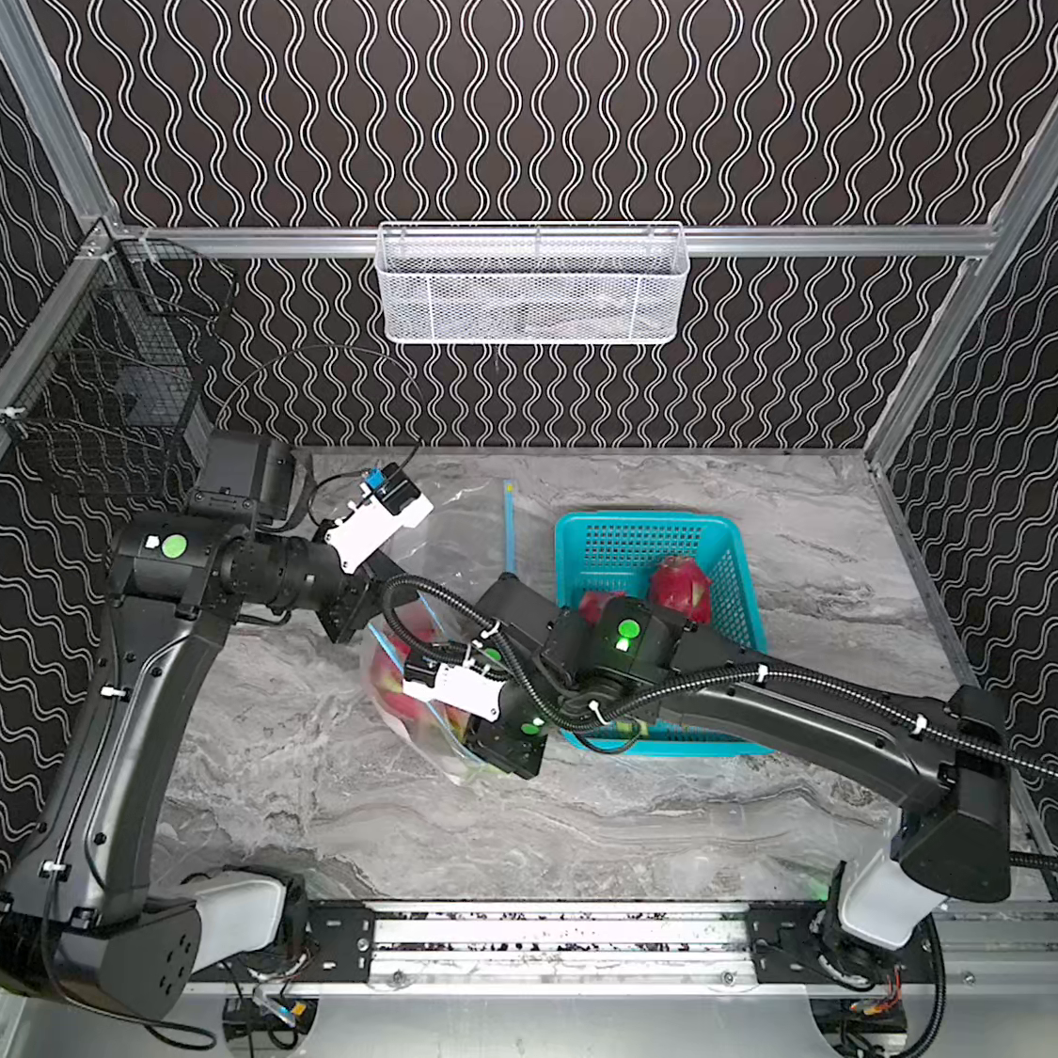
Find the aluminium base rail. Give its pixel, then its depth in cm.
(475, 949), 77.1 cm
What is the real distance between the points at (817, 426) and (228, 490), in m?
1.046
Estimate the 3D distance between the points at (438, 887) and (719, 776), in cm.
36.6
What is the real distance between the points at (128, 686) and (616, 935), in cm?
61.3
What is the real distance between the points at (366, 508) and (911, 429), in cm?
101.6
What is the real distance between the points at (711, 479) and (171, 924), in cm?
100.0
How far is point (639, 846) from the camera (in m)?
0.830
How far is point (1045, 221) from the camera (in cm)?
89.0
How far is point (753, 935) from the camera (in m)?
0.764
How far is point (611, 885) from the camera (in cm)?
80.3
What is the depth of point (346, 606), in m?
0.575
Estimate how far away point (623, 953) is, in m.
0.769
